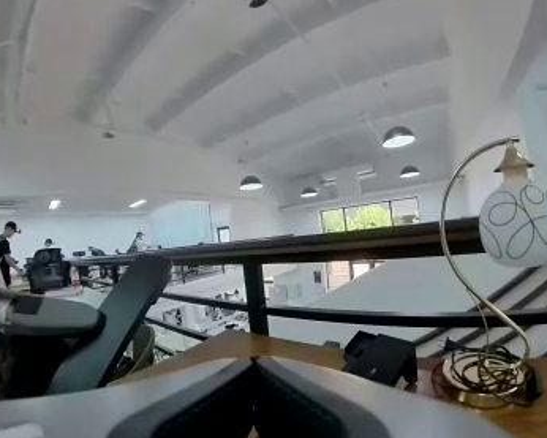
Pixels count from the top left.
- Quick one: depth of the spot at x=92, y=323 (meters)? Answer in a sentence.
- The range from the camera to the spot at x=92, y=323 is 0.16 m.
- At what distance from the camera does the spot at x=114, y=296 appear (meters)? Answer in a sentence.
- The z-distance from the camera to the spot at x=114, y=296 is 0.20 m.
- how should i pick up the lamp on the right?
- gently, by its metal stem
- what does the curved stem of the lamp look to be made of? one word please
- metal
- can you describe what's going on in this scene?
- it's a bright, open indoor space with white walls, a high ceiling and dome-shaped hanging lights. up close there's a wooden surface with a dark object and a lamp on it, next to a dark railing. a few people and some office chairs are in the background on the left, and a window shows greenery outside.
- Give an estimate of the distance between the spot at x=35, y=184 and the spot at x=312, y=106. (in meters) Answer in a sentence.
- The spot at x=35, y=184 and the spot at x=312, y=106 sit about 5.92 m from each other.
- From the camera, how far is the spot at x=328, y=244 (meters)? Answer in a sentence.
- Along the camera's viewing axis, the spot at x=328, y=244 is 0.68 m out.
